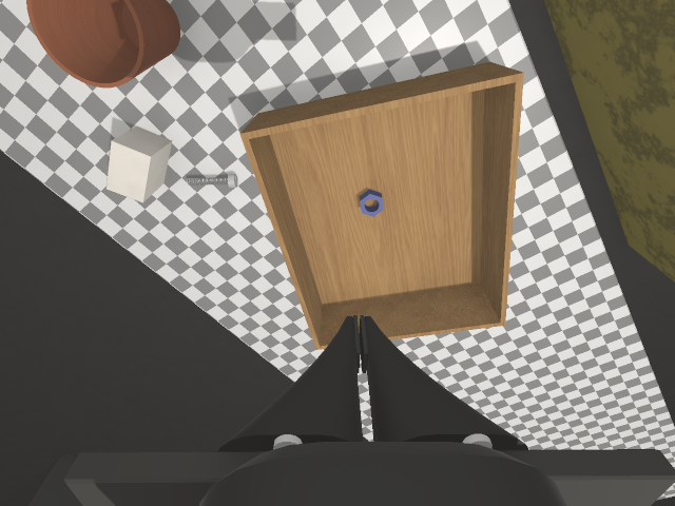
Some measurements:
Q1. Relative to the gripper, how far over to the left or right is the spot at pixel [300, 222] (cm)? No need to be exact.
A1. Left 5 cm.

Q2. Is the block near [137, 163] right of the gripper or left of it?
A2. Left.

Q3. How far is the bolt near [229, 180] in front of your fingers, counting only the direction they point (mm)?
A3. 287 mm.

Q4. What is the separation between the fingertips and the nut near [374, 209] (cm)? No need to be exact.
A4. 30 cm.

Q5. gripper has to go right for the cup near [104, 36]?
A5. No.

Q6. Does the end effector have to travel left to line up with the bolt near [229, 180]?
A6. Yes.

